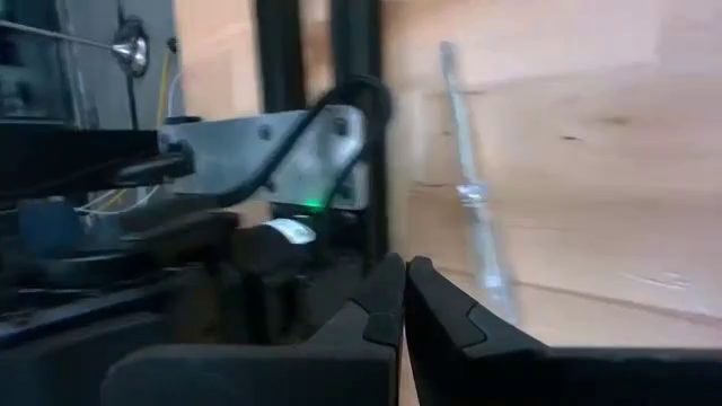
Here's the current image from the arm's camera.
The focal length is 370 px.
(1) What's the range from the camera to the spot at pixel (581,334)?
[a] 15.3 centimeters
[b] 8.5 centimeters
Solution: [a]
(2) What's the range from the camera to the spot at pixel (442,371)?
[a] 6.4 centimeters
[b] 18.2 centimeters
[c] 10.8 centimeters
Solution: [a]
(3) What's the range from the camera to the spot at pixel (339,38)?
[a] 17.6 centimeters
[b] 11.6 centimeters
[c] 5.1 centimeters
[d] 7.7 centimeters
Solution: [a]
